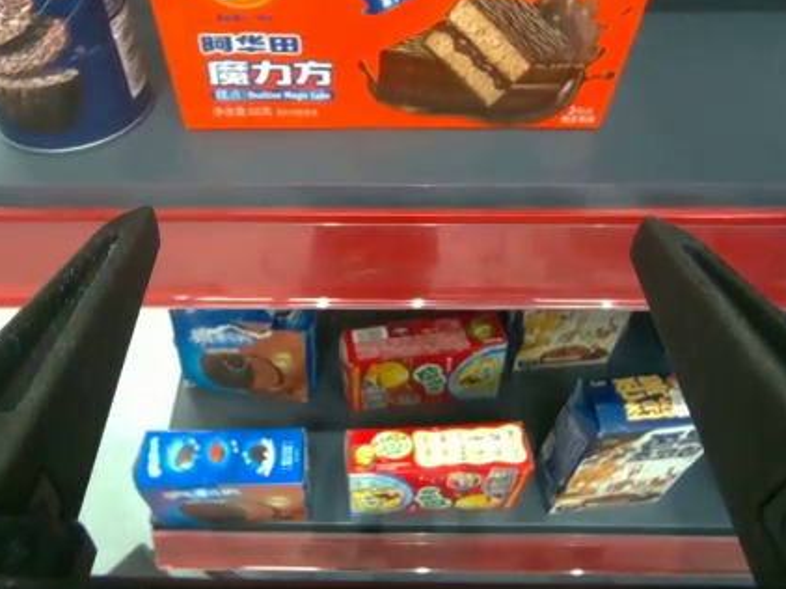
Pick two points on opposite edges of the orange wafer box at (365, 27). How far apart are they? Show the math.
Actual size ≈ 17.3 cm
Edges: (159, 27), (636, 27)
Size in the image = 636 - 159 = 477 px
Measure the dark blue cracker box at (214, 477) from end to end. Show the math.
Actual size ≈ 13.5 cm
Edges: (135, 477), (304, 477)
Size in the image = 304 - 135 = 169 px
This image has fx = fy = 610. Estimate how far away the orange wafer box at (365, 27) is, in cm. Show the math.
Distance from the camera = focal length · actual size / size in the image = 610 · 17.3 / 477 = 22.1 cm
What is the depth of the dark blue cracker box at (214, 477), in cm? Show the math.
Distance from the camera = focal length · actual size / size in the image = 610 · 13.5 / 169 = 48.7 cm
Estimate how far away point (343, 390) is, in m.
0.625
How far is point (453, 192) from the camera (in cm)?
23.1
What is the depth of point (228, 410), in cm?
61.3
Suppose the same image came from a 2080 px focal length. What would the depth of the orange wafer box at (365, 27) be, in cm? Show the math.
Distance from the camera = focal length · actual size / size in the image = 2080 · 17.3 / 477 = 75.4 cm
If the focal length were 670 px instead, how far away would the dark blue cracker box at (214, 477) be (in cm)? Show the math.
Distance from the camera = focal length · actual size / size in the image = 670 · 13.5 / 169 = 53.5 cm
